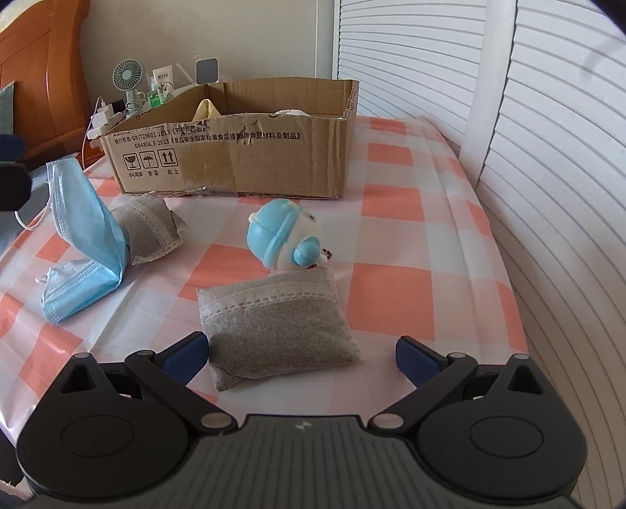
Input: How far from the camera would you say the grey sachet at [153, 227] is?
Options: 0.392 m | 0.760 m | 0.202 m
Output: 0.202 m
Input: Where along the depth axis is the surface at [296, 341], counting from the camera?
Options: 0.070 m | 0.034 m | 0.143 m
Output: 0.143 m
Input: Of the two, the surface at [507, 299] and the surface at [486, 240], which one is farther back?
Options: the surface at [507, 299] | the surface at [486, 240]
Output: the surface at [486, 240]
